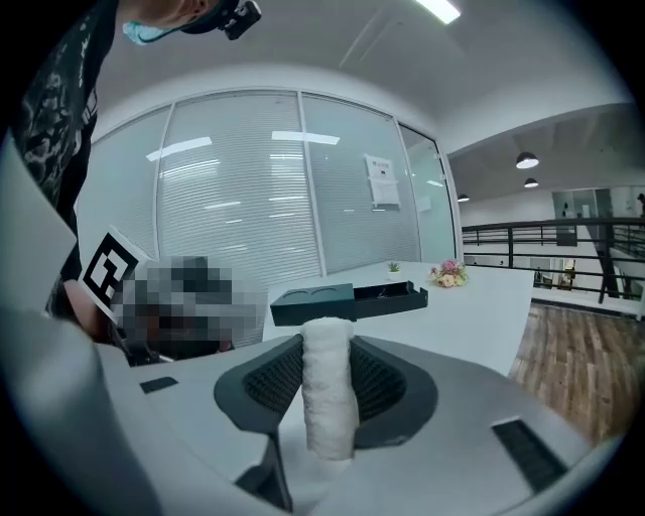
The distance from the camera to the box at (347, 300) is 39.2 centimeters.
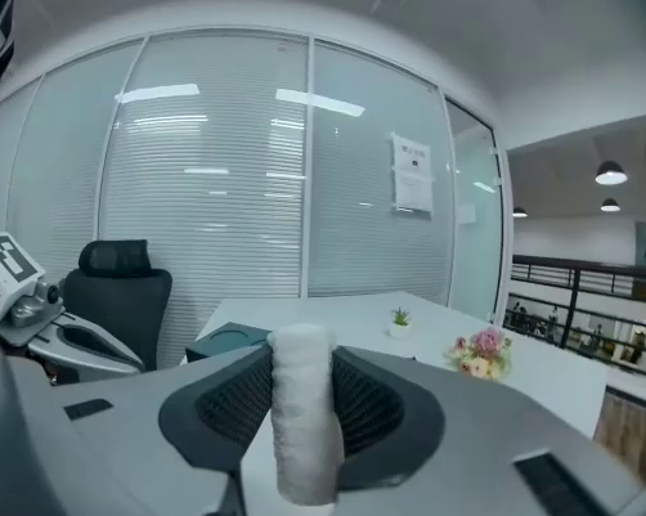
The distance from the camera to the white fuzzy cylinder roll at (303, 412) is 9.6 centimeters.
